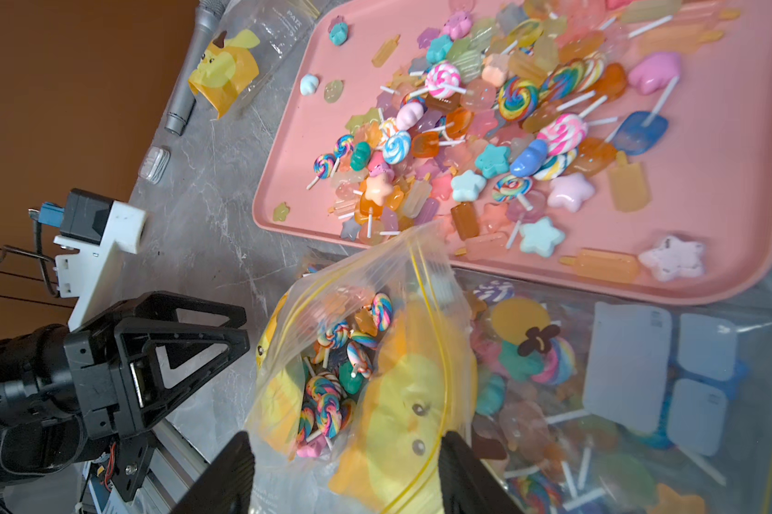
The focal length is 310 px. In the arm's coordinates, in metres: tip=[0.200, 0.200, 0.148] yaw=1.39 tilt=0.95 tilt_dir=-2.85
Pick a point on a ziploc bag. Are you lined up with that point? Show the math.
Ziploc bag: at (338, 485)
Spot straight below the gripper: (459, 420)
Gap right in the image: about -0.075 m
Gap up in the image: about -0.038 m
Image right, in the arm's axes = (cos(yaw), sin(yaw)) = (cos(1.39), sin(1.39)) = (0.180, 0.984)
Image up, in the arm's axes = (-sin(yaw), cos(yaw)) = (-0.984, 0.180)
Move = gap right * image right + gap up * image up = -0.075 * (0.180, 0.984) + (-0.038) * (-0.984, 0.180) = (0.024, -0.081) m
Target = tip + move = (0.200, 0.200) + (0.024, -0.081) = (0.224, 0.119) m
Length of the move = sqrt(0.024^2 + (-0.081)^2) = 0.084 m
Lined up (within 0.02 m)? 0.084 >= 0.02, so no
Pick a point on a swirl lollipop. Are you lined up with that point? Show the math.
Swirl lollipop: at (517, 97)
Spot straight below the gripper: (459, 420)
Gap right in the image: about 0.067 m
Gap up in the image: about 0.197 m
Image right, in the arm's axes = (cos(yaw), sin(yaw)) = (cos(1.39), sin(1.39)) = (0.180, 0.984)
Image up, in the arm's axes = (-sin(yaw), cos(yaw)) = (-0.984, 0.180)
Move = gap right * image right + gap up * image up = 0.067 * (0.180, 0.984) + 0.197 * (-0.984, 0.180) = (-0.182, 0.101) m
Target = tip + move = (0.200, 0.200) + (-0.182, 0.101) = (0.018, 0.301) m
Length of the move = sqrt((-0.182)^2 + 0.101^2) = 0.208 m
Lined up (within 0.02 m)? 0.208 >= 0.02, so no
